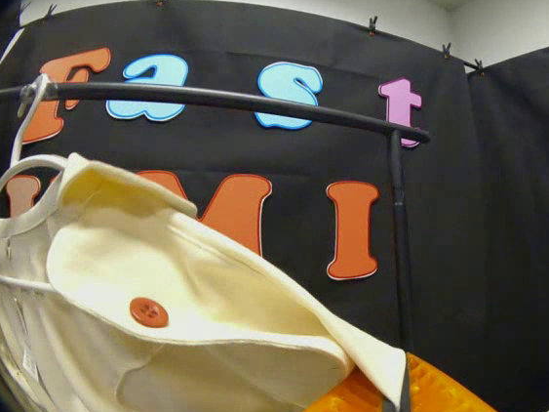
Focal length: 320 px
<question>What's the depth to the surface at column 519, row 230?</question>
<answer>approximately 91.2 cm</answer>
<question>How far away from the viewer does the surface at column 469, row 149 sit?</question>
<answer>approximately 111.7 cm</answer>
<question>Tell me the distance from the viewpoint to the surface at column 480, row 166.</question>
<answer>approximately 112.7 cm</answer>
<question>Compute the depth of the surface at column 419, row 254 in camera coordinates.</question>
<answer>approximately 96.0 cm</answer>
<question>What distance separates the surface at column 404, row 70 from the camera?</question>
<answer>approximately 107.0 cm</answer>
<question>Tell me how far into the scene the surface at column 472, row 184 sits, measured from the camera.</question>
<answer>approximately 109.5 cm</answer>
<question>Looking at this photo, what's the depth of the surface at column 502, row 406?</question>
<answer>approximately 79.2 cm</answer>
